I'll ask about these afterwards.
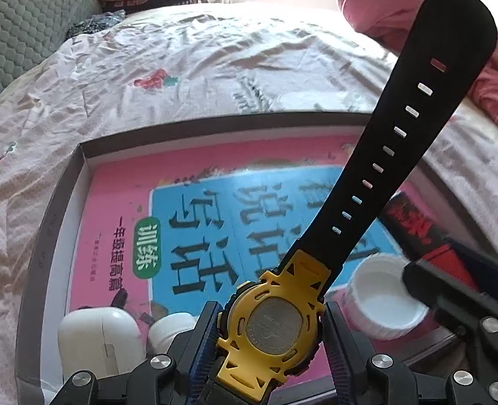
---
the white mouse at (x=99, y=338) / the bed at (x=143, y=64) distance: 48.4 centimetres.
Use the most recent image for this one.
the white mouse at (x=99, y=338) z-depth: 9.8 centimetres.
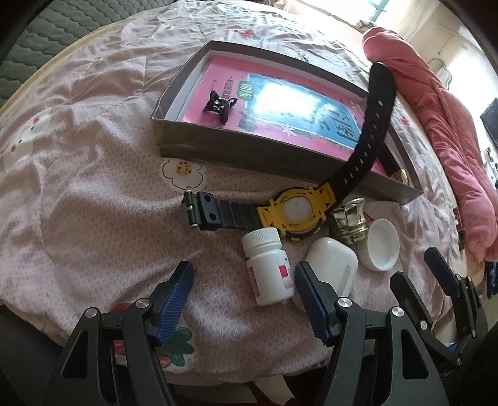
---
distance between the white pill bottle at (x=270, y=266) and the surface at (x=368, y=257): 9.8 centimetres.
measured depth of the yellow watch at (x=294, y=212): 14.7 centimetres.
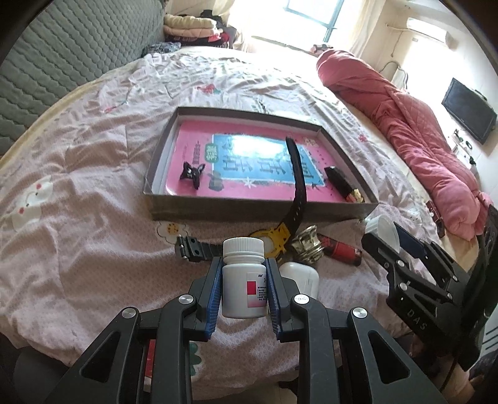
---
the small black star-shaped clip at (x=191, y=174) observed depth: 21.7 centimetres.
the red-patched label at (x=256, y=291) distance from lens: 9.5 centimetres.
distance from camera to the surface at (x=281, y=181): 26.0 centimetres.
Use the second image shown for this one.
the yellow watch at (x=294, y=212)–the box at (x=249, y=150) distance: 5.9 centimetres.
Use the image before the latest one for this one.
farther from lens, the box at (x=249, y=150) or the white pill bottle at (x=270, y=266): The box.
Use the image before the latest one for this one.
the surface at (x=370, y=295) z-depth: 13.5 centimetres.
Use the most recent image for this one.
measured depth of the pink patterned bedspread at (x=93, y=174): 19.9 centimetres.
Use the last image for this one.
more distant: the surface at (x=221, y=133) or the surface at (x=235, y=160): The surface at (x=221, y=133).
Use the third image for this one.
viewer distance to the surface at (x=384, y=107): 65.1 centimetres.
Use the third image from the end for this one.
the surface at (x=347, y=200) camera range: 9.0 centimetres.
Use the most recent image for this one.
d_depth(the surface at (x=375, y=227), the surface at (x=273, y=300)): 7.7 centimetres.
